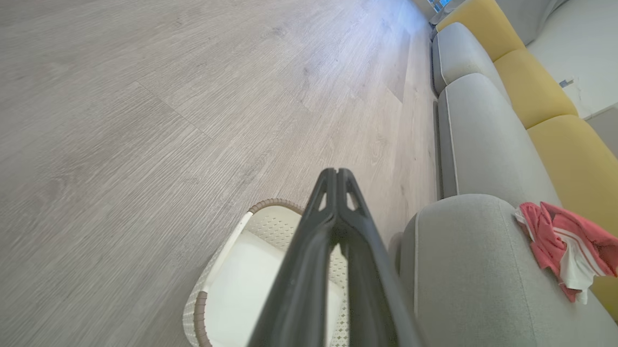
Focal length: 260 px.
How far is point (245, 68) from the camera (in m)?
0.745
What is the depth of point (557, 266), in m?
0.519
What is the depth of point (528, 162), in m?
1.079
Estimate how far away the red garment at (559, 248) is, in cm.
53.9
